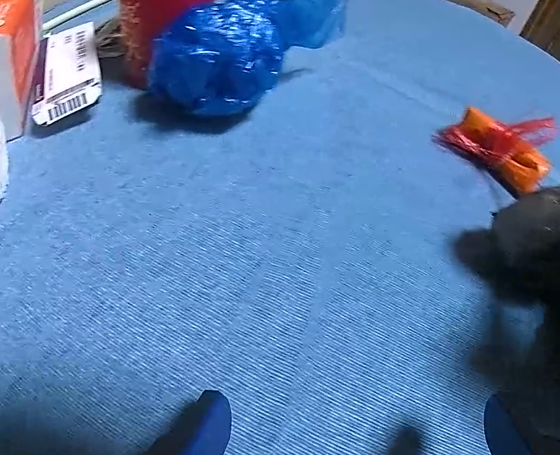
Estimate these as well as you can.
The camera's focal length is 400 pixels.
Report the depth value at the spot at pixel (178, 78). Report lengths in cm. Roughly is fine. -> 19cm from the camera.
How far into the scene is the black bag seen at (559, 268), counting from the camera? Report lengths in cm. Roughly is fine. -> Roughly 15cm from the viewpoint.
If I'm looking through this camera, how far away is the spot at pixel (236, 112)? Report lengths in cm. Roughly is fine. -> Approximately 21cm.
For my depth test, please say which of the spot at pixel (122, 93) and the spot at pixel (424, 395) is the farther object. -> It's the spot at pixel (122, 93).
